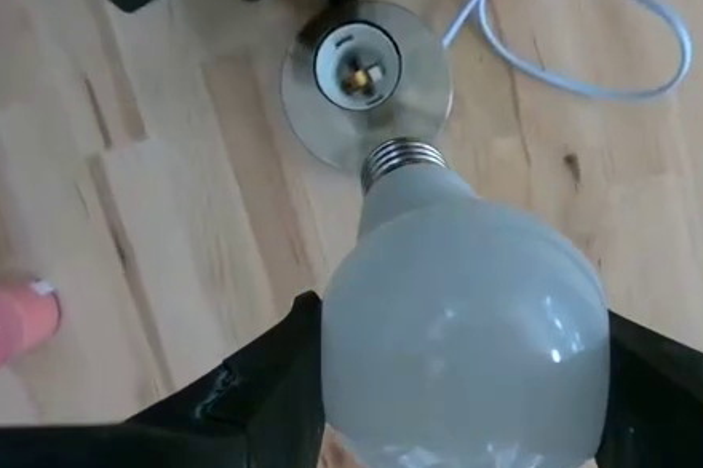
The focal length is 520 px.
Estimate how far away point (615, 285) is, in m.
0.33
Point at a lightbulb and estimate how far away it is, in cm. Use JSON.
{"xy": [465, 321], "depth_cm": 8.3}
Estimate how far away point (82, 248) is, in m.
0.32
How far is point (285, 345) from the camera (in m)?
0.08
